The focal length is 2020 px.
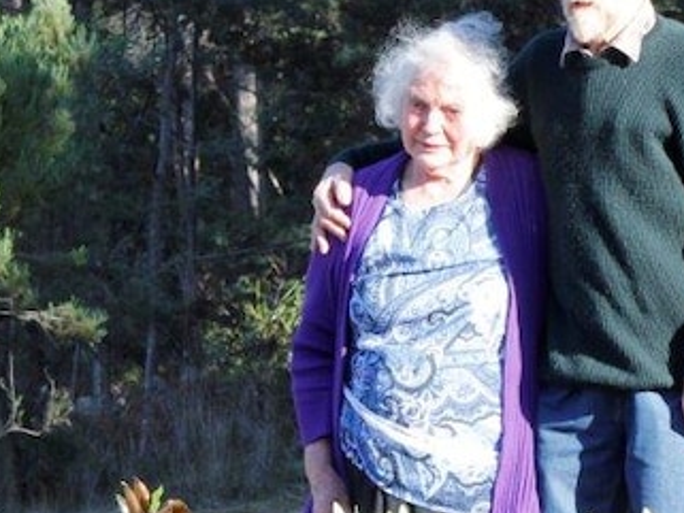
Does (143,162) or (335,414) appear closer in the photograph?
(335,414)

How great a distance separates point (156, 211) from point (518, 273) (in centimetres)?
1427

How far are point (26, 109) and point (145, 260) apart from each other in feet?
29.5

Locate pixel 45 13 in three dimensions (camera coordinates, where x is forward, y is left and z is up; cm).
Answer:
(1043, 147, 121)

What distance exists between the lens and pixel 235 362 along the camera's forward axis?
16.3m

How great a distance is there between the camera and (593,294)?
3.64 metres

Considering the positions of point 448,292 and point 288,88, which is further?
point 288,88

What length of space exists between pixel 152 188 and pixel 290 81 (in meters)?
1.60

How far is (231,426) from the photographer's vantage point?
15.2 metres

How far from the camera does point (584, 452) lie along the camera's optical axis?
148 inches

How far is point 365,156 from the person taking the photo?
4107mm

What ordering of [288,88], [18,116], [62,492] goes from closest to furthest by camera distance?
1. [18,116]
2. [62,492]
3. [288,88]

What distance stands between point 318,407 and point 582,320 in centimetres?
57

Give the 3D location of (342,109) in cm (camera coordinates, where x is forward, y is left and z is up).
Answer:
(1819, -1, 130)

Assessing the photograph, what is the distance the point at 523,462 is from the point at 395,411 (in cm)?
25

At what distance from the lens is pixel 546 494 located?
12.3 feet

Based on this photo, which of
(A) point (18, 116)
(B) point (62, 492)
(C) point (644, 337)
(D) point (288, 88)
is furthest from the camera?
(D) point (288, 88)

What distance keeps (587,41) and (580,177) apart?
0.25m

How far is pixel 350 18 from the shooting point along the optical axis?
58.5 ft

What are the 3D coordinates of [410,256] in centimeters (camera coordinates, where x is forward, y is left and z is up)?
(376, -13, 0)

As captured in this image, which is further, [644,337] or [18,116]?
[18,116]

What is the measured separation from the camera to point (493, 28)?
388 cm

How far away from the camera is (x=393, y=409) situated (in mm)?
3730
